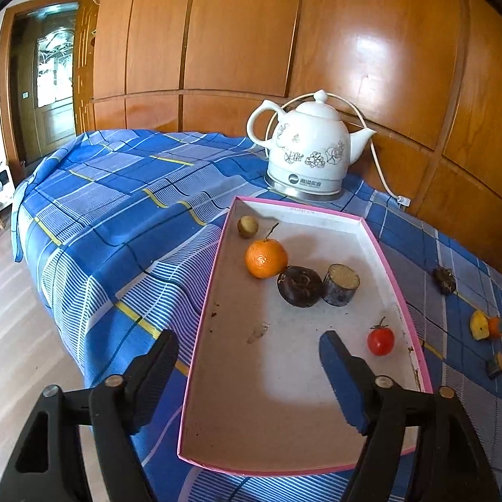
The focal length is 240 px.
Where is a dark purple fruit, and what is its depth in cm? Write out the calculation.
Pixel: (300, 285)
Edge pixels: (277, 286), (322, 286)
Apparent span = 322 − 277 = 45 px
Physical span ≈ 4.2 cm
Depth = focal length × physical span ÷ apparent span = 240 × 4.2 ÷ 45 = 22.4 cm
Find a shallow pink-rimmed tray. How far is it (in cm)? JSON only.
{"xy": [261, 412], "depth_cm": 14.6}
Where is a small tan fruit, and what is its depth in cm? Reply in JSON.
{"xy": [246, 225], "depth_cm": 27.5}
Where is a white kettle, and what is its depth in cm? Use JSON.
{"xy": [311, 147], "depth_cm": 33.5}
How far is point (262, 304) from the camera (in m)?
0.217
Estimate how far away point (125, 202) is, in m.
0.310
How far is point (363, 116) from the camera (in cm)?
40.8
